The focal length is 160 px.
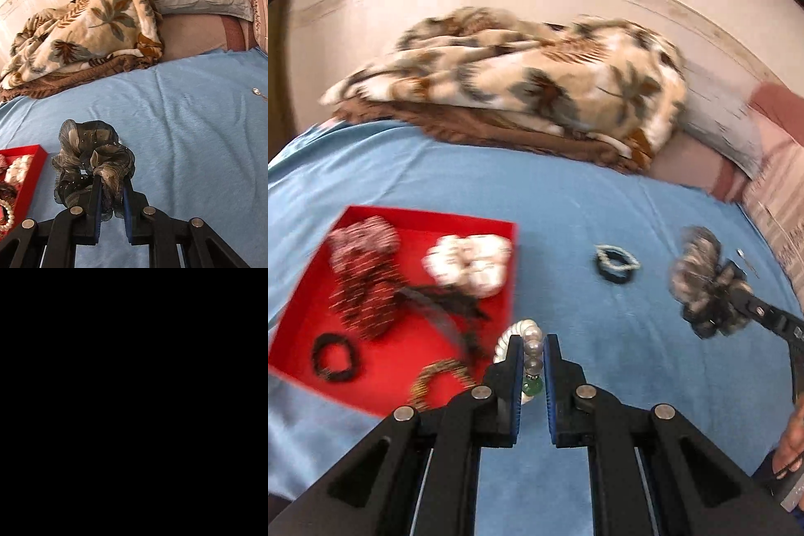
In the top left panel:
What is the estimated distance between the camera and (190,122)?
28.3cm

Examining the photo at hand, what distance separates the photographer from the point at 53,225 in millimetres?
58

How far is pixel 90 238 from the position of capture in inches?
2.34

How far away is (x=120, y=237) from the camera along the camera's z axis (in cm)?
18.1

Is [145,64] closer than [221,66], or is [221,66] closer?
[221,66]

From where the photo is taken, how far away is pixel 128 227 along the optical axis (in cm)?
6.9

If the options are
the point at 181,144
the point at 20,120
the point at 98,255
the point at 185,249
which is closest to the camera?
the point at 185,249

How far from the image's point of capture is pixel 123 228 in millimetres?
190

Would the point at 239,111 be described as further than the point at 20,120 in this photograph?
No

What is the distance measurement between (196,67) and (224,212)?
1.237 feet

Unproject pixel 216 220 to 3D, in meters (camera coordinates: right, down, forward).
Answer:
(0.113, 0.110, 0.164)

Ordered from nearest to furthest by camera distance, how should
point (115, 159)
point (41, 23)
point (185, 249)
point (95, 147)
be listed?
point (185, 249)
point (115, 159)
point (95, 147)
point (41, 23)

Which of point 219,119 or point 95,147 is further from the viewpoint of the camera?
point 219,119

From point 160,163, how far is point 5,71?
80.9cm

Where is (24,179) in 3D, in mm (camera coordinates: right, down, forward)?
(-209, 89, 240)

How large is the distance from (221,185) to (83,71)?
1.643ft

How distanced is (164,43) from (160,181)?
0.437 metres

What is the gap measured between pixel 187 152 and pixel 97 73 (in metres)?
0.396

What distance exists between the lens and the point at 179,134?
0.273 metres

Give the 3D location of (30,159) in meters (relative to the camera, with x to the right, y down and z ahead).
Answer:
(-0.215, 0.053, 0.274)

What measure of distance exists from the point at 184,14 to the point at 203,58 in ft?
0.537

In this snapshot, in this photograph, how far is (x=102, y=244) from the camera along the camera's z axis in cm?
17.6

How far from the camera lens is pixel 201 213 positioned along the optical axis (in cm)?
17.8
